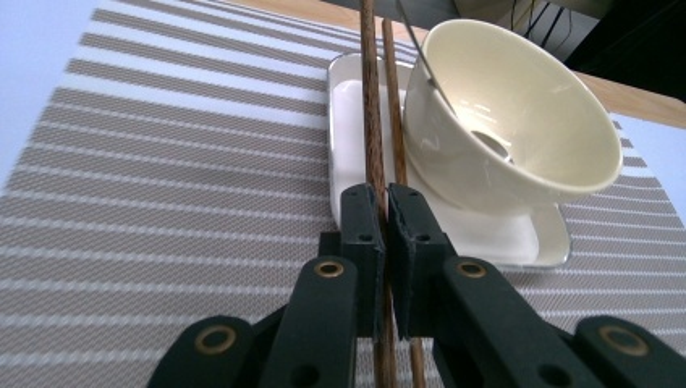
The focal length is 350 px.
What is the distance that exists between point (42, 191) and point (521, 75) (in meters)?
0.265

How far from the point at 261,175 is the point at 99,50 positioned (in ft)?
0.391

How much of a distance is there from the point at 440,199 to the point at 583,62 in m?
1.351

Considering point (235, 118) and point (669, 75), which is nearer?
point (235, 118)

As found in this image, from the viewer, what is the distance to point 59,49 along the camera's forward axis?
0.623ft

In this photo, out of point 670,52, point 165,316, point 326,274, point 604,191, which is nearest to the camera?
point 326,274

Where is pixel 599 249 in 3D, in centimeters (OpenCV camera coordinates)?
(17.7, 3.9, 24.1)

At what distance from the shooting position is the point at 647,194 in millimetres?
297

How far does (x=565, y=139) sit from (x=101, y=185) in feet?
0.836

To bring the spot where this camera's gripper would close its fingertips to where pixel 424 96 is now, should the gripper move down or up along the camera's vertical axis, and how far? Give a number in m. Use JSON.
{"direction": "up", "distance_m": 0.054}

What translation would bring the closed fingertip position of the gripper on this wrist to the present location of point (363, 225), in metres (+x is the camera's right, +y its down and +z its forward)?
(-0.005, 0.000, -0.029)

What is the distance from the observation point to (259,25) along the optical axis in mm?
254

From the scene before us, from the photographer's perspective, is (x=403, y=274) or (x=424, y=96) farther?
(x=424, y=96)

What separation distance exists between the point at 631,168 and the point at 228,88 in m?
0.343

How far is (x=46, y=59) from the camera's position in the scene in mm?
184

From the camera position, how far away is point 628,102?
430 millimetres

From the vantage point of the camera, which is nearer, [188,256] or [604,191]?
[188,256]

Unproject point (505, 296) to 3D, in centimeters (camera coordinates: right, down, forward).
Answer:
(2.9, 1.8, 6.2)

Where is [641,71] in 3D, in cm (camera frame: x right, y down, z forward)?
(95.1, -39.1, 111.4)

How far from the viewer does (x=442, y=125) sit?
0.161m

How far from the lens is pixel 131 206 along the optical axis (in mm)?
158

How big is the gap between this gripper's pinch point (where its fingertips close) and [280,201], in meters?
0.082

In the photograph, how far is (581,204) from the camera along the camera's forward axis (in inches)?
10.29

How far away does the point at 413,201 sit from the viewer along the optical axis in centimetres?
9.8

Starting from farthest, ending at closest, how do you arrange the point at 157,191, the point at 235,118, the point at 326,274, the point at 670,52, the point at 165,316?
the point at 670,52 → the point at 235,118 → the point at 157,191 → the point at 165,316 → the point at 326,274

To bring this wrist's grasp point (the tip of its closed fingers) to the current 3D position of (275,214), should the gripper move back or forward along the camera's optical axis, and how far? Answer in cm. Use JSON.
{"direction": "forward", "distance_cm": 6.5}

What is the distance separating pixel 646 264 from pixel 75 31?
0.400 metres
